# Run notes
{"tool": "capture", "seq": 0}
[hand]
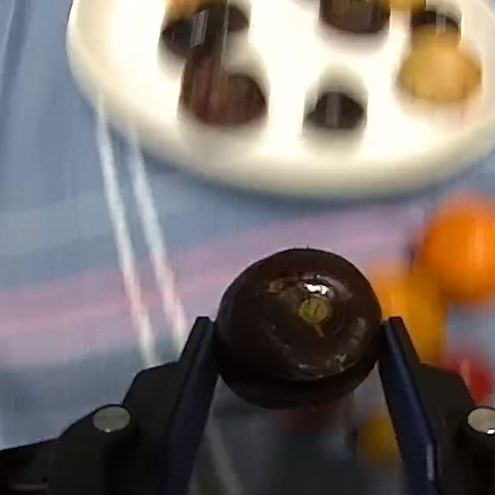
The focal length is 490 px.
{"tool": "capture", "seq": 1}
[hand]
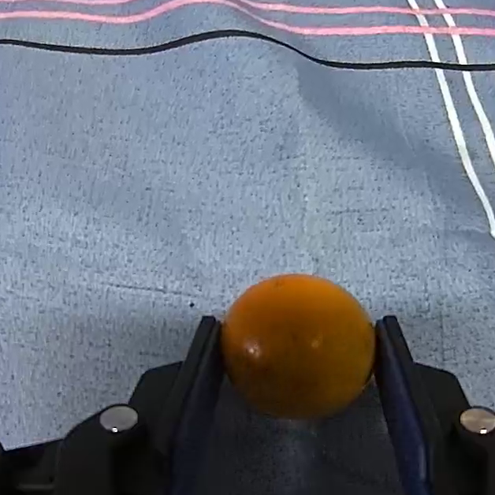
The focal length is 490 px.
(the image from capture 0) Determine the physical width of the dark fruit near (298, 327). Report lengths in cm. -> I'd say 3.9 centimeters.
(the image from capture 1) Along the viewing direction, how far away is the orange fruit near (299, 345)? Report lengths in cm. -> It's about 10.2 centimeters away.
